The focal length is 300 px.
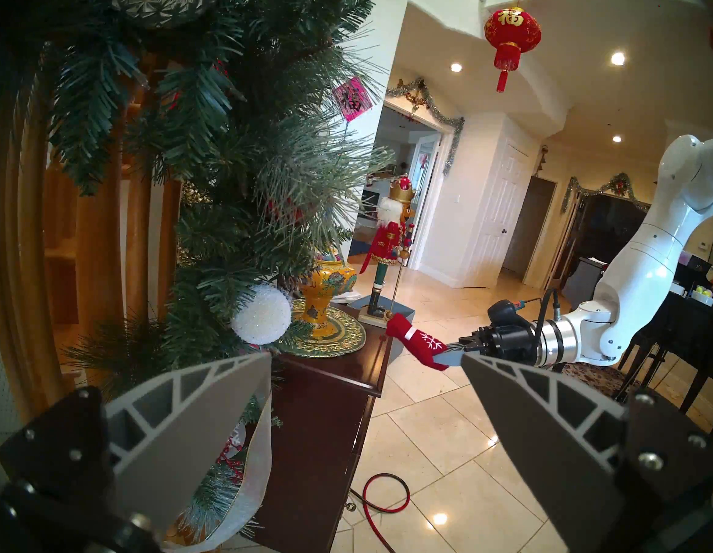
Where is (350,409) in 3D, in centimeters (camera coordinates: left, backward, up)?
(1.2, -53.4, -24.5)

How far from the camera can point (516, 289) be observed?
4682 mm

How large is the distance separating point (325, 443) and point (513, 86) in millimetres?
3526

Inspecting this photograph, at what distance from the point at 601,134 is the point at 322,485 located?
5.103 meters

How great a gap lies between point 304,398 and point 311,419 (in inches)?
1.91

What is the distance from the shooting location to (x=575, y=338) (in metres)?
0.427

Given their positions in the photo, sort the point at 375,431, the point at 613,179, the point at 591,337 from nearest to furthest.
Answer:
the point at 591,337 < the point at 375,431 < the point at 613,179

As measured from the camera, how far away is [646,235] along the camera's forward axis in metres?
0.411

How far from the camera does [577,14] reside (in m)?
1.579

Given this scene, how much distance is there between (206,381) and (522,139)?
4582mm

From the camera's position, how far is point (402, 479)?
1081 millimetres

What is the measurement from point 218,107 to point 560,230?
226.94 inches

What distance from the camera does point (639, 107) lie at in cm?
239.4

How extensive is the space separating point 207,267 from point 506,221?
4.483 meters

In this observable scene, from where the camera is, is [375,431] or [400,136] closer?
[375,431]

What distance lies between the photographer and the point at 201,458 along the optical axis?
7.3 cm

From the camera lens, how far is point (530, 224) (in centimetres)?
503.9

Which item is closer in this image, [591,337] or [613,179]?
[591,337]

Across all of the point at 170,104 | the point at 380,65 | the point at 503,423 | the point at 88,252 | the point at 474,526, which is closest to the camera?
the point at 503,423

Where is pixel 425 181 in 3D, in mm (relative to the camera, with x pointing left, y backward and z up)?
(-957, -4044, 1324)

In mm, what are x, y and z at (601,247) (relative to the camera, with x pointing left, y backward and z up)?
(-3872, -4159, 455)

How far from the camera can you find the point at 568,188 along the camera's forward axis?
447.0cm

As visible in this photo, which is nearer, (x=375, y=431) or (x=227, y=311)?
(x=227, y=311)
